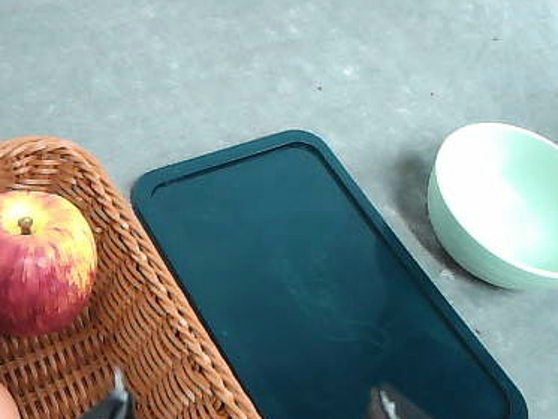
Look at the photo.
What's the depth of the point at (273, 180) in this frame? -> 20 in.
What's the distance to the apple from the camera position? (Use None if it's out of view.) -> 13 in.
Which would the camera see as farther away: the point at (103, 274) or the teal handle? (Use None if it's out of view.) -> None
